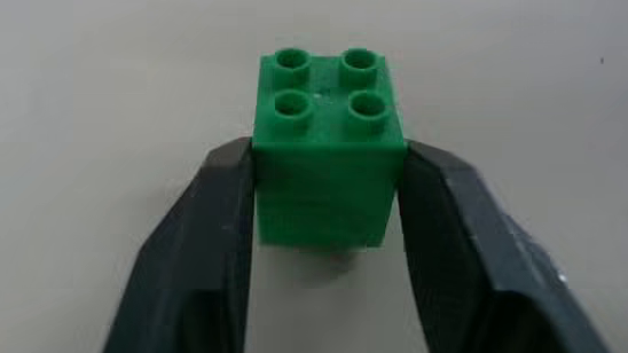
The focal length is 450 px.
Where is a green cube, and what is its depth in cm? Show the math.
Pixel: (328, 149)
Edge pixels: (253, 150), (405, 150)
Size in pixels = 405 - 253 = 152 px
Actual size ≈ 3.0 cm
Depth = focal length · actual size / size in pixels = 450 · 3.0 / 152 = 8.9 cm
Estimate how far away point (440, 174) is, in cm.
7.5
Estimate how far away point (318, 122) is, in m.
0.096
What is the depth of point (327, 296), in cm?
9.9
